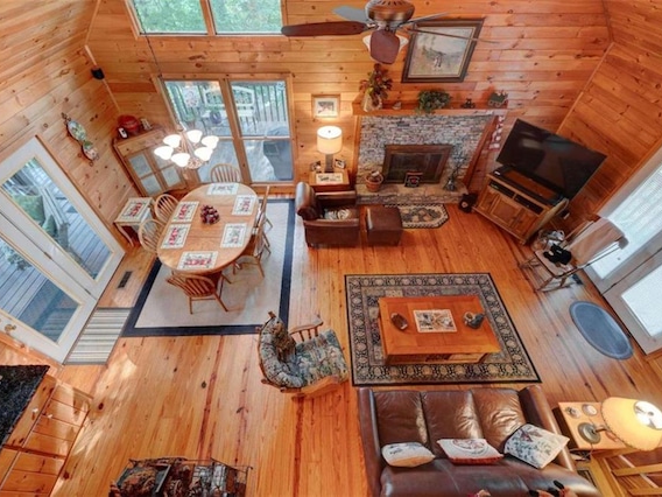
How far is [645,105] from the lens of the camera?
3.61 m

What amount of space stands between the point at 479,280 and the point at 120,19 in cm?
587

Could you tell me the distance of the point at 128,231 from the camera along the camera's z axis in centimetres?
455

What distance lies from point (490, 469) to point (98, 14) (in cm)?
615

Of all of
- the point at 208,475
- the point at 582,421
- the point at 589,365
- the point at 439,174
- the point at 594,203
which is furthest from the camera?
the point at 439,174

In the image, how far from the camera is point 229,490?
7.69ft

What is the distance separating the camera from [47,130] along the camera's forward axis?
10.8 feet

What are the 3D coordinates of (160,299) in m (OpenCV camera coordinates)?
(-2.39, 0.70, 4.03)

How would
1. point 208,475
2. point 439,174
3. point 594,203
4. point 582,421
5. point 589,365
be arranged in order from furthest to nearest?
point 439,174, point 594,203, point 589,365, point 582,421, point 208,475

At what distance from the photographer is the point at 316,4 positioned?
3556 mm

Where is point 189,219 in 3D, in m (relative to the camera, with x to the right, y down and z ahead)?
(-1.89, -0.38, 3.85)

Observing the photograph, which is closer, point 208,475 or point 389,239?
point 208,475

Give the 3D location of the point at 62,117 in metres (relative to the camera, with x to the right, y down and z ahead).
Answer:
(-3.29, -1.60, 3.50)

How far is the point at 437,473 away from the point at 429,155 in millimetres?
4413

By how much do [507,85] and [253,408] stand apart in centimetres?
545

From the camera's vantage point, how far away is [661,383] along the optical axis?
3387mm

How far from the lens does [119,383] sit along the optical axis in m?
3.25

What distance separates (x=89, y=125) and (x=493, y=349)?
5743mm

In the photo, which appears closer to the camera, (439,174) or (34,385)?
(34,385)

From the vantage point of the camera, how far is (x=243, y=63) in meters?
4.07

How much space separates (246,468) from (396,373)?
179 centimetres

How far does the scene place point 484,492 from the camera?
1.86 m

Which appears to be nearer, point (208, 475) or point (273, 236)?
point (208, 475)
